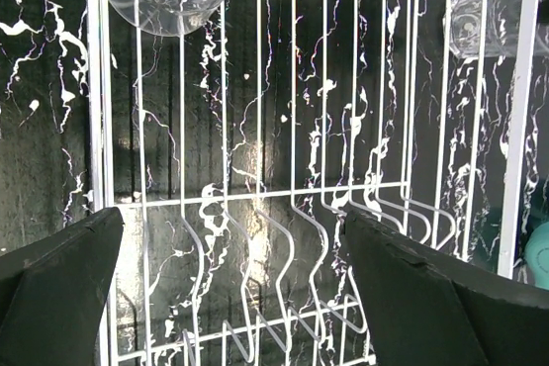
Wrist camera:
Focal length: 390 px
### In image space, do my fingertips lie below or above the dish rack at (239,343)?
above

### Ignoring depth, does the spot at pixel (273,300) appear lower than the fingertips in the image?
yes

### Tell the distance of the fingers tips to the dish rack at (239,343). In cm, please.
about 22.2 cm

